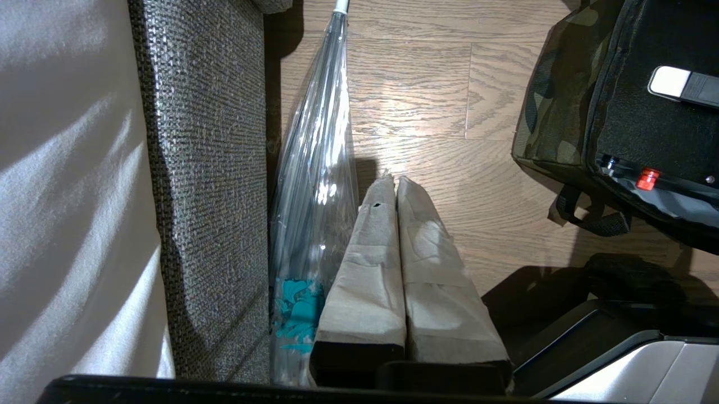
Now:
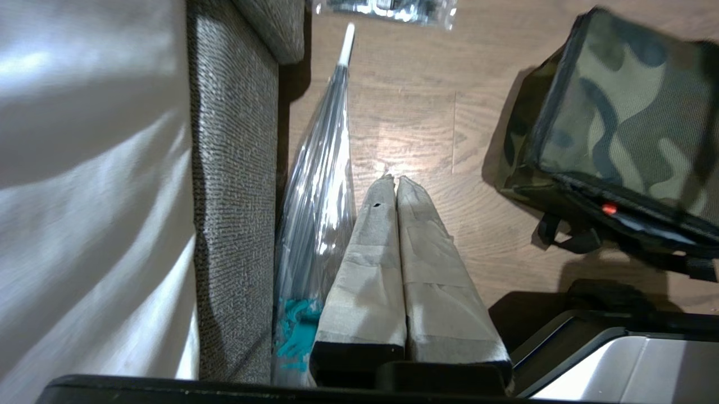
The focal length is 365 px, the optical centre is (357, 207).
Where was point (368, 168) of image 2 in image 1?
[370, 134]
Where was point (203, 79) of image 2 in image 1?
[154, 46]
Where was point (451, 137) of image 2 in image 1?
[465, 98]
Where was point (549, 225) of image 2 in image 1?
[568, 200]
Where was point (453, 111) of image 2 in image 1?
[468, 67]
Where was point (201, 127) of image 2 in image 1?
[158, 110]
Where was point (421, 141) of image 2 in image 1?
[431, 102]
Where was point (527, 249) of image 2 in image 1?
[543, 222]
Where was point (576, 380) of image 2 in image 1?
[601, 383]
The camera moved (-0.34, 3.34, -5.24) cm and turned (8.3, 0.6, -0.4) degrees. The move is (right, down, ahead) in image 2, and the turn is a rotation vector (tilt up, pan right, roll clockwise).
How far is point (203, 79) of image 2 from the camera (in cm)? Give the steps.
Match in image 1: (154, 46)
Lens distortion: small
Corrected for the turn = (154, 46) rotated by (-8.3, -0.6, 0.4) degrees = (160, 104)
Parallax in x = 160 − 203 = -43 px
Pixels from centre = 160 − 357 = -197 px
Depth = (focal length × move right − pixels from centre × move ahead) ÷ parallax = (365 × (-0.34) − (-197) × (-5.24)) ÷ (-43) = (-124.1 − 1032.28) ÷ (-43) = -1156.38 ÷ (-43) = 26.9 cm
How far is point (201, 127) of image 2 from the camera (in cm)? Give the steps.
Match in image 1: (158, 110)
Lens distortion: small
Corrected for the turn = (158, 110) rotated by (-8.3, -0.6, 0.4) degrees = (159, 163)
Parallax in x = 159 − 201 = -42 px
Pixels from centre = 159 − 357 = -198 px
Depth = (focal length × move right − pixels from centre × move ahead) ÷ parallax = (365 × (-0.34) − (-198) × (-5.24)) ÷ (-42) = (-124.1 − 1037.52) ÷ (-42) = -1161.62 ÷ (-42) = 27.7 cm
